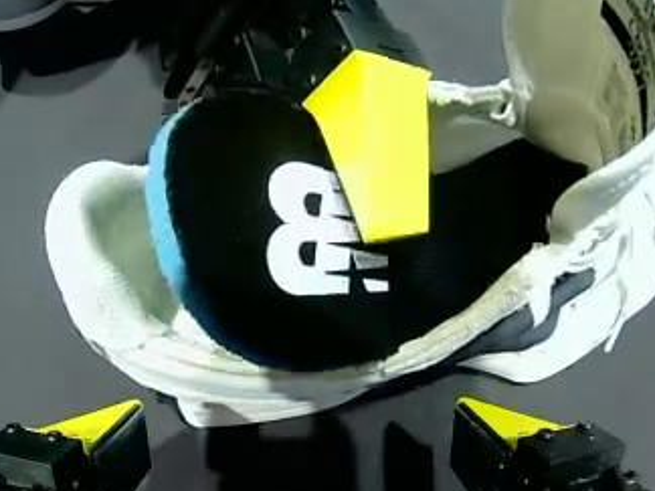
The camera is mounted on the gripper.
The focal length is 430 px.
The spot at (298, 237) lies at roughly 8.3 centimetres from the camera.
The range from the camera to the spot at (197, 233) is 7.3 centimetres.
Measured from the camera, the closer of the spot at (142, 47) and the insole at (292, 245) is the insole at (292, 245).
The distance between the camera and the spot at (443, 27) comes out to 28.6 centimetres.
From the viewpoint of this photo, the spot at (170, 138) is 7.6 centimetres away.
